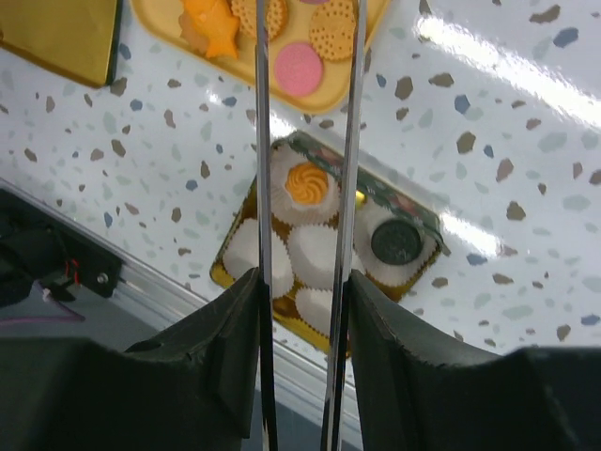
Input: Which would survive longer if the image were gradually cropped from the right: the orange fish-shaped cookie at pixel (211, 16) or the round lattice biscuit at pixel (332, 23)?
Output: the orange fish-shaped cookie
Input: To centre the yellow tray at pixel (157, 14) in the next shot, should the wrist yaw right or left?
Output: left
Input: Would it be wrong to deny that the round lattice biscuit at pixel (332, 23) is to the left of the orange fish-shaped cookie at pixel (211, 16), from the camera's perspective?
Output: no
